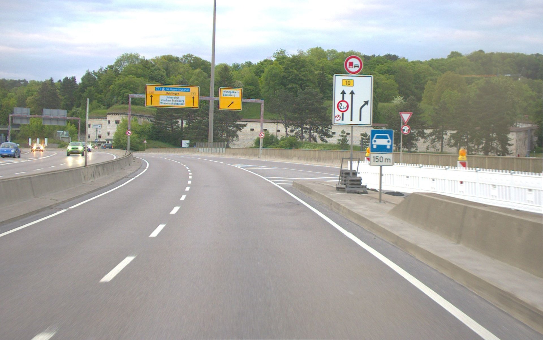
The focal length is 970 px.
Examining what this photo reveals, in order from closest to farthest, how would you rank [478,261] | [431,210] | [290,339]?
[290,339], [478,261], [431,210]

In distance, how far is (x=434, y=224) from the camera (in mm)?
16755

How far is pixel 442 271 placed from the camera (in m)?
12.6

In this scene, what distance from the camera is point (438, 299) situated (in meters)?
10.2

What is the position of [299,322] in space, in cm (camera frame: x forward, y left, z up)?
(886, -28, -142)

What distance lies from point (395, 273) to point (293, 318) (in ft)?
11.9

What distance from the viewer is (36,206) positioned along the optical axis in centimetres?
2370

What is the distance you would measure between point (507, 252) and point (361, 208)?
34.1 feet

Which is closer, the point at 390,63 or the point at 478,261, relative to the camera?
the point at 478,261

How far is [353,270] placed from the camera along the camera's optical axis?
12739 millimetres

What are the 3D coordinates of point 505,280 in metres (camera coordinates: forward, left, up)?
(10.25, -2.49, -1.20)

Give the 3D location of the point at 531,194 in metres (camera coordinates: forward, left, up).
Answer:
(24.47, -6.60, -0.70)

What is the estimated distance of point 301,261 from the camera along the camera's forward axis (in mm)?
13680

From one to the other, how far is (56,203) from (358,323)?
18.0 meters

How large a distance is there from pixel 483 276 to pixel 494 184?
54.1ft

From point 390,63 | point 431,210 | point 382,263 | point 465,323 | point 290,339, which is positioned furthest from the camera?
point 390,63

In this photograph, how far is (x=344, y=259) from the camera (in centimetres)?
1400

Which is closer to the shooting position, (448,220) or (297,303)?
(297,303)

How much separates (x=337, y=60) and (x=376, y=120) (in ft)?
7.32

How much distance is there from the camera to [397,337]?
26.8 feet

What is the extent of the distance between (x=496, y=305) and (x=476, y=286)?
103cm

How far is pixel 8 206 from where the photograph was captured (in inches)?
893

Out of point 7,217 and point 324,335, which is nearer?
point 324,335
